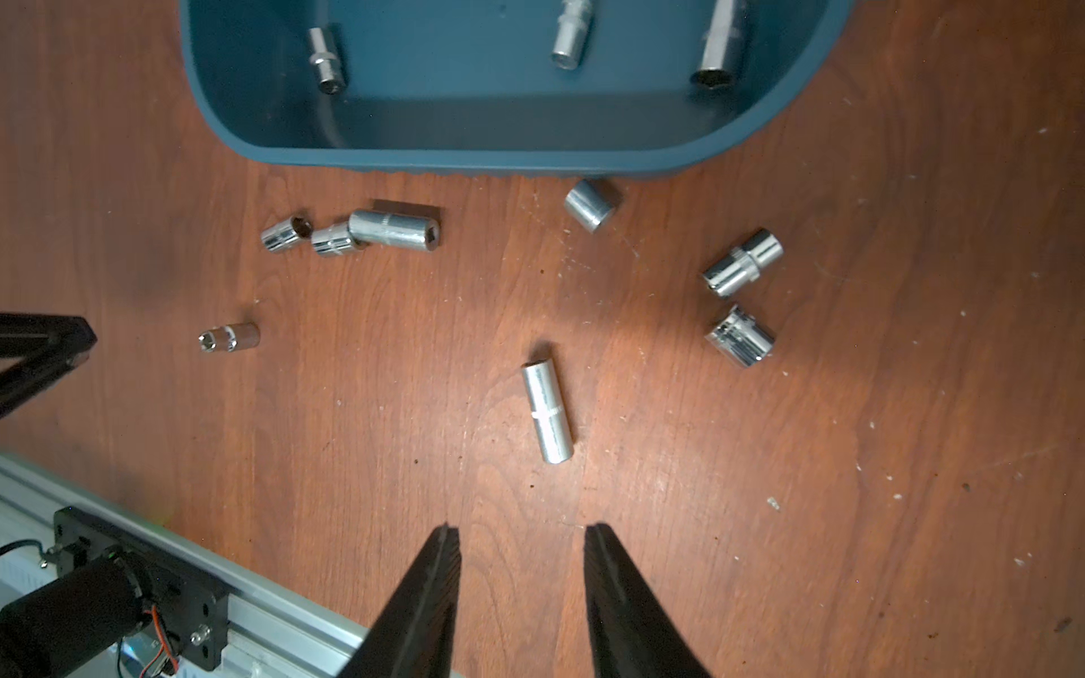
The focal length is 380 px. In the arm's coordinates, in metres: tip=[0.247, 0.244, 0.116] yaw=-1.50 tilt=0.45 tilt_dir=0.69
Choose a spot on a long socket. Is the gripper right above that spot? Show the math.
Long socket: pixel (547, 413)
Where the gripper would land: (587, 420)
Gap right in the image ≈ -0.019 m
Gap up in the image ≈ 0.005 m
Image right, in the arm's axes = (cos(yaw), sin(yaw)) = (cos(-1.50), sin(-1.50)) = (0.071, -0.997)
Image up, in the arm's axes = (-sin(yaw), cos(yaw)) = (0.997, 0.071)
Move = gap right × image right + gap up × image up = -0.019 × (0.071, -0.997) + 0.005 × (0.997, 0.071) = (0.004, 0.019) m
Goal = tip + move = (0.247, 0.244) + (0.004, 0.019) = (0.251, 0.263) m
Length of the move = √(0.004² + 0.019²) = 0.019 m
Lined up (within 0.02 m)? 0.019 < 0.02, so yes
